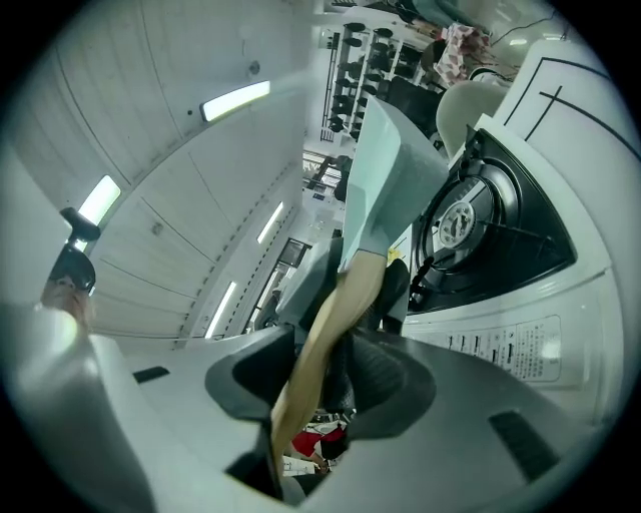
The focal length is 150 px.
What's the distance from my viewpoint to the surface at (231, 158)?
A. 2.69 m B. 3.94 m C. 1.83 m
Answer: C.
What's the distance from my viewpoint to the surface at (262, 287)?
A. 2.19 m B. 3.97 m
Answer: B.
What's the distance from my viewpoint to the surface at (305, 237)?
A. 4.28 m B. 2.76 m
Answer: A.
